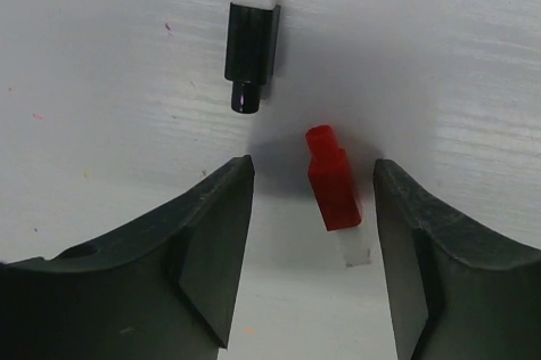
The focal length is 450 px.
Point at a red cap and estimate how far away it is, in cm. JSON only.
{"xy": [330, 174], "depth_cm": 14.3}
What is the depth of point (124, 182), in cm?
16.2
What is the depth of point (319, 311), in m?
0.18
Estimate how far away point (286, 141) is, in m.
0.15
